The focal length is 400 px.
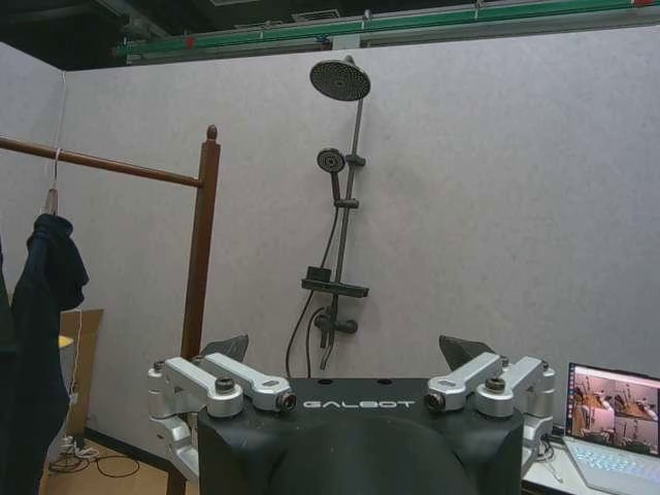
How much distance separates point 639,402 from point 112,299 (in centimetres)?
241.1

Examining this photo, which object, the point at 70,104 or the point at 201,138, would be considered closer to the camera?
the point at 201,138

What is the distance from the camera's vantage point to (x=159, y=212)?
2174mm

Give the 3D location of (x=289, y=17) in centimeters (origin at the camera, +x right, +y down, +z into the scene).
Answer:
(-36.9, -240.8, 415.4)

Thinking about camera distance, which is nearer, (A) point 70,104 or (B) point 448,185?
(B) point 448,185

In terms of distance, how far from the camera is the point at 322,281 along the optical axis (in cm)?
168.4

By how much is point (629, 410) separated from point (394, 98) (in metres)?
1.390

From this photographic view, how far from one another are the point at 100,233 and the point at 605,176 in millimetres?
2478

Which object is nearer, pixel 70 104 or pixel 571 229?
pixel 571 229

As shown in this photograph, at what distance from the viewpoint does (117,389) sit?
2.246 metres

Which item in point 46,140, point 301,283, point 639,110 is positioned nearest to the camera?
point 639,110

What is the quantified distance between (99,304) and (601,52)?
266.2 centimetres

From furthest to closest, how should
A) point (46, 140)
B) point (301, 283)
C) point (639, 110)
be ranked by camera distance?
1. point (46, 140)
2. point (301, 283)
3. point (639, 110)

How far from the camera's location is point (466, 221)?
158.8 centimetres

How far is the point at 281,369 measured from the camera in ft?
6.127

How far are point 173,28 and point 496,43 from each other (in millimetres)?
4171

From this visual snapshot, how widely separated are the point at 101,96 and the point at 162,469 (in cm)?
212.8

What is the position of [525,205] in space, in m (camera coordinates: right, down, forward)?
(0.753, -0.164, 1.510)

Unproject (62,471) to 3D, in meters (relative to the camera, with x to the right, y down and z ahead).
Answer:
(-1.298, 1.102, 1.978)

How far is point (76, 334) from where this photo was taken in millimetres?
2161

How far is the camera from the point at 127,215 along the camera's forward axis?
2260 mm

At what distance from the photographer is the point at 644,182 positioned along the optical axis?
4.499 ft

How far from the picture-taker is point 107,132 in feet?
7.715
